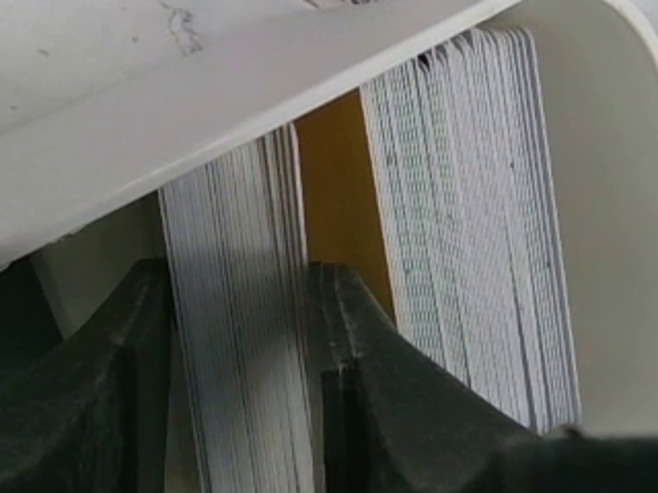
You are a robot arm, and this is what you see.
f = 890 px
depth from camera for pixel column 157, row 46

About 18.8 centimeters.

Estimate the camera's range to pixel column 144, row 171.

About 11.6 centimeters.

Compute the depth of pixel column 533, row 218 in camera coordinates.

About 17.9 centimeters.

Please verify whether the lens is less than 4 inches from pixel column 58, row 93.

No.

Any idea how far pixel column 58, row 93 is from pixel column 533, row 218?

About 9.9 centimeters.

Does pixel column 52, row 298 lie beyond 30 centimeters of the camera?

No.

